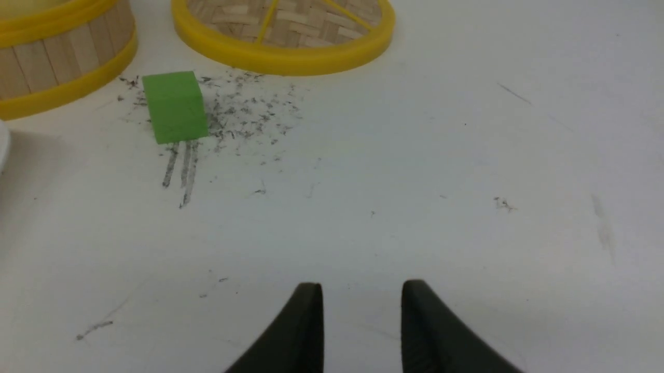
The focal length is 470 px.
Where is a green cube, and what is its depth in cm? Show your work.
Pixel: (175, 106)
Edge pixels: (169, 73), (183, 141)
Span in pixels = √((183 − 169)² + (141 − 73)²) = 69 px
Actual span ≈ 4.4 cm
Depth = focal length × actual span / span in pixels = 470 × 4.4 / 69 = 30.0 cm
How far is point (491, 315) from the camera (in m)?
0.234
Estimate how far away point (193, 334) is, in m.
0.216
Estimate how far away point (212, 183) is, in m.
0.287
